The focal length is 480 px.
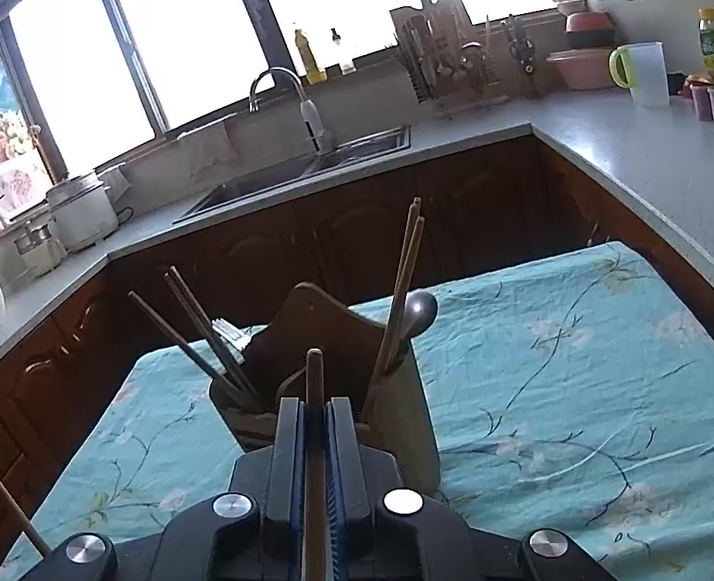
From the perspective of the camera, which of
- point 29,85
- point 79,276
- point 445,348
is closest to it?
point 445,348

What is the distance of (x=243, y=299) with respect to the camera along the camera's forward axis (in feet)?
4.979

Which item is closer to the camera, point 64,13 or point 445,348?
point 445,348

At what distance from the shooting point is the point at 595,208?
2.692ft

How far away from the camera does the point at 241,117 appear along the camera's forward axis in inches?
69.83

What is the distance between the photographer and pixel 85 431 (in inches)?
48.39

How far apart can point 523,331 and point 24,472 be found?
123.4 cm

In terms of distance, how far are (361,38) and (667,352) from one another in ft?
5.736

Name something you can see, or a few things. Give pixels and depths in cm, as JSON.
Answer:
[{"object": "metal spoon", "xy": [423, 307], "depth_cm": 32.0}, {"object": "wooden utensil holder", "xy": [337, 369], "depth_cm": 35.3}]

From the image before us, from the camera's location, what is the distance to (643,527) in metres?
0.260

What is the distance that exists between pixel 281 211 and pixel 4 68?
74.25 inches

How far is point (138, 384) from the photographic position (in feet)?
2.209

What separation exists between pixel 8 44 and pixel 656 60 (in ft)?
9.202

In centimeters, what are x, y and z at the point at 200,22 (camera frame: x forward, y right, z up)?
(177.8, -66.1, 118.4)

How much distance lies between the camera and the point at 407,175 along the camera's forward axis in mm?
1279

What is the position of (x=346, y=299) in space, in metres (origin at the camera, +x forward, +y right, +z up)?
(1.479, -0.031, -0.028)

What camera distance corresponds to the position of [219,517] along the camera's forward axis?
0.071 m

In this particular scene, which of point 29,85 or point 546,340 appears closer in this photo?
point 546,340
